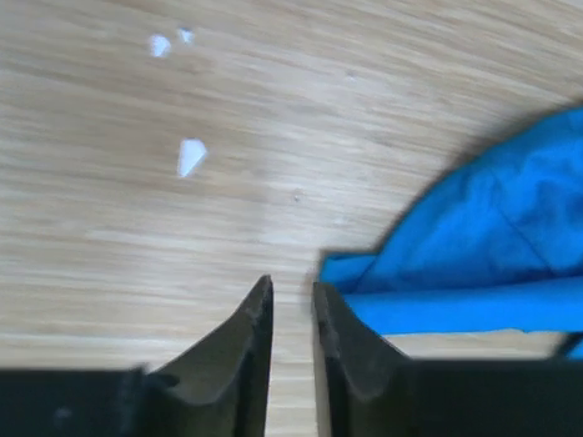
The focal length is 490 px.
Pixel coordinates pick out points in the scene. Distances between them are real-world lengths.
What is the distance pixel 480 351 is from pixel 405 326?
78mm

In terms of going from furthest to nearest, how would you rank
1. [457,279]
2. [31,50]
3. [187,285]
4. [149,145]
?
1. [457,279]
2. [187,285]
3. [149,145]
4. [31,50]

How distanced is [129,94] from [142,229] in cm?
5.2

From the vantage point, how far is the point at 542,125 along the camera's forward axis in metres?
0.215

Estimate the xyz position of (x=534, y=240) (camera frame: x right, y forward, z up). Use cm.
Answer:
(11.8, 23.2, -1.1)

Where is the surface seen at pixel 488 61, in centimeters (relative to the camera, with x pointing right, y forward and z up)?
(8.5, 21.0, 6.8)

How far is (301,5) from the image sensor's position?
181 millimetres

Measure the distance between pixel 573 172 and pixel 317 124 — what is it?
0.396 feet

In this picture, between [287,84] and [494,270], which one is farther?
[494,270]

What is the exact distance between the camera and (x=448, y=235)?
0.224 metres

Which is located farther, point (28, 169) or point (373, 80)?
point (373, 80)

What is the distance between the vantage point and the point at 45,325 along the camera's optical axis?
20.0cm

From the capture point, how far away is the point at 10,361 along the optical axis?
20.1 centimetres

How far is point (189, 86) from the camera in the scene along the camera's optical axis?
0.181 meters

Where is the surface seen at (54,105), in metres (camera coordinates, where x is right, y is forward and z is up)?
(-0.082, 0.172, 0.039)

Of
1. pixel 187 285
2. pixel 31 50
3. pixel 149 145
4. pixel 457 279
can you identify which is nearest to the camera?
pixel 31 50

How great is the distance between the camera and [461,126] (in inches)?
8.57

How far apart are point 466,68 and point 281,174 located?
0.299ft

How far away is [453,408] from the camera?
0.032 m

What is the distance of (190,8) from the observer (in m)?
0.172

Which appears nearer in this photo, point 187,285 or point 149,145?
point 149,145

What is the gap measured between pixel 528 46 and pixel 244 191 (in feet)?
0.458

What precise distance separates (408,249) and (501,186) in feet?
0.163
